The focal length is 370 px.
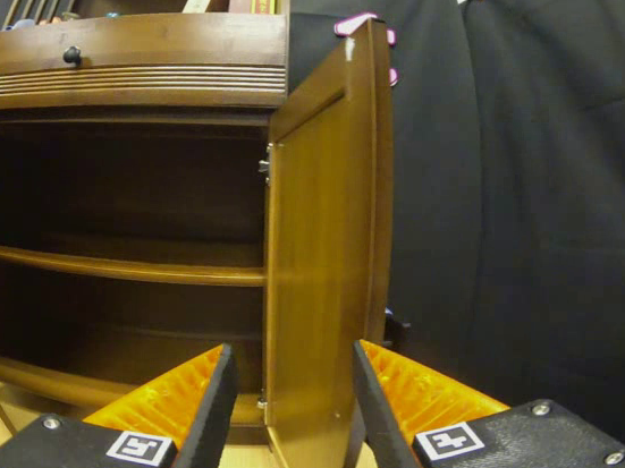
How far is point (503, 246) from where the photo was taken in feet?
3.217

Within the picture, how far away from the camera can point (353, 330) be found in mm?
191

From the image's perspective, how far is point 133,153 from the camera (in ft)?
2.527

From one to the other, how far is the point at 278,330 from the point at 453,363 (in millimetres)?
931

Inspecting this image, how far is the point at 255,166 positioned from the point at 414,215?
51.9cm

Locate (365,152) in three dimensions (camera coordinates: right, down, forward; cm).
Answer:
(2.6, -4.4, 16.9)

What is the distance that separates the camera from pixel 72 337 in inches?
28.95

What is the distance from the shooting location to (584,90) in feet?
2.163

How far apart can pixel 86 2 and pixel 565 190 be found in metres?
1.443

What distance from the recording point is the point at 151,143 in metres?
0.774

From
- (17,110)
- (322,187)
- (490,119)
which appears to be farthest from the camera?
(490,119)

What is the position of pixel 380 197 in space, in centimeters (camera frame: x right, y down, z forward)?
(3.1, -1.8, 16.4)

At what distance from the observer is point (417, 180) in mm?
1052

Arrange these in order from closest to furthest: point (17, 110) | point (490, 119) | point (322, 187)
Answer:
point (322, 187) < point (17, 110) < point (490, 119)

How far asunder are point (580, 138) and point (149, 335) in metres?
1.242

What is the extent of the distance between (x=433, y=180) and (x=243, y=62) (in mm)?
797

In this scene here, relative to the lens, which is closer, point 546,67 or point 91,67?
point 91,67

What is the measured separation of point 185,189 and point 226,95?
1.444 ft

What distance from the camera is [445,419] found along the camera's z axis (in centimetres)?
9.3

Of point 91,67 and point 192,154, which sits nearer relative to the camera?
point 91,67

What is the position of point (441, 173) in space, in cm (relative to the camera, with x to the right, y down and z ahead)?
(40.0, -19.6, 105.1)

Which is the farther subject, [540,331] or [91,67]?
[540,331]

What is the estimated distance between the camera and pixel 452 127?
1.039 m
